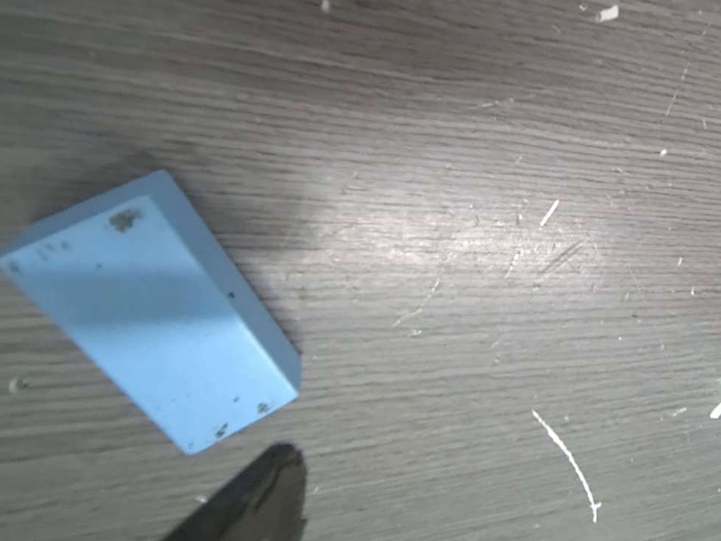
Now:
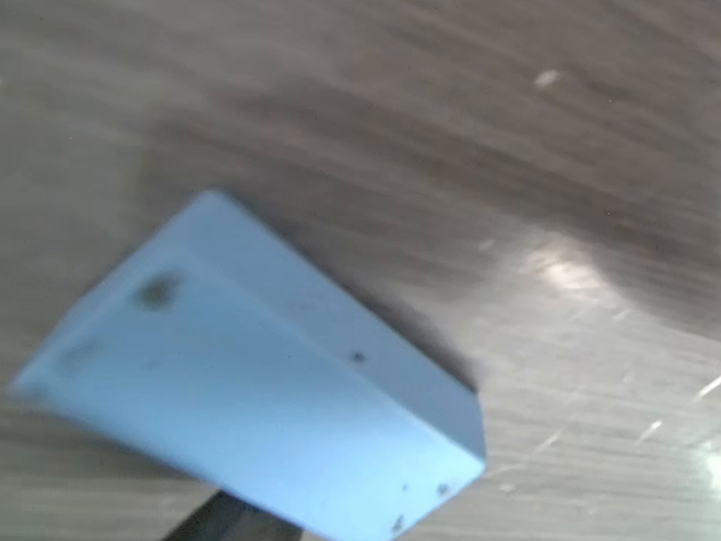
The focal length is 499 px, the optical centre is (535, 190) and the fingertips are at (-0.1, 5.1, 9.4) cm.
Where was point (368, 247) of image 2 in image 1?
[240, 151]
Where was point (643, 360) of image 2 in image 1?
[481, 204]
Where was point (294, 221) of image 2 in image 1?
[183, 140]
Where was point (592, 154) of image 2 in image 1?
[378, 51]
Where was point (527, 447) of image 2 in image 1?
[419, 293]
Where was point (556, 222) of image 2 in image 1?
[371, 106]
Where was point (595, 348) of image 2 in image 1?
[438, 199]
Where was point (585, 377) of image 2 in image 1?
[440, 225]
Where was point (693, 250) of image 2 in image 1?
[484, 109]
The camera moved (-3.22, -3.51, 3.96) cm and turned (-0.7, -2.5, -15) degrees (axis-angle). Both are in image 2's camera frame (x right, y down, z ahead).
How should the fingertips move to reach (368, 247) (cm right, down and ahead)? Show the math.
Same point in image 1: (240, 151)
Lens distortion: small
Without the rotation = (240, 151) rotated by (0.7, 2.5, 15) degrees = (288, 75)
Parallax in y = 75 - 247 = -172 px
Pixels from centre = 75 - 190 = -115 px
Depth = (focal length × move down - pixels from centre × move ahead) / parallax = (499 × (-3.51) - (-115) × 3.96) / (-172) = (-1751.49 - (-455.4)) / (-172) = -1296.09 / (-172) = 7.5 cm
Right of the camera = (x - centre x) × depth / focal length = (368 - 535) × 7.5 / 499 = -2.5 cm
Down from the camera = (y - centre y) × depth / focal length = (247 - 190) × 7.5 / 499 = 0.9 cm
From the fingertips = (right, down, depth) - fingertips = (-2.5, 0.9, 7.5) - (-0.1, 5.1, 9.4) = (-2.4, -4.2, -1.9) cm
Would the fingertips close on that exact spot? no
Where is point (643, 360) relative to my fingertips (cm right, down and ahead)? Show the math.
Same point in image 1: (481, 204)
Lens distortion: small
Without the rotation = (481, 204) rotated by (0.7, 2.5, 15) degrees = (502, 186)
Parallax in y = 186 - 360 = -174 px
Pixels from centre = 186 - 190 = -4 px
Depth = (focal length × move down - pixels from centre × move ahead) / parallax = (499 × (-3.51) - (-4) × 3.96) / (-174) = (-1751.49 - (-15.84)) / (-174) = -1735.65 / (-174) = 10.0 cm
Right of the camera ≈ 2.1 cm
Down from the camera ≈ 3.2 cm
From the fingertips = (right, down, depth) - fingertips = (2.1, 3.2, 10.0) - (-0.1, 5.1, 9.4) = (2.2, -1.9, 0.6) cm
Would the fingertips close on that exact spot? maybe
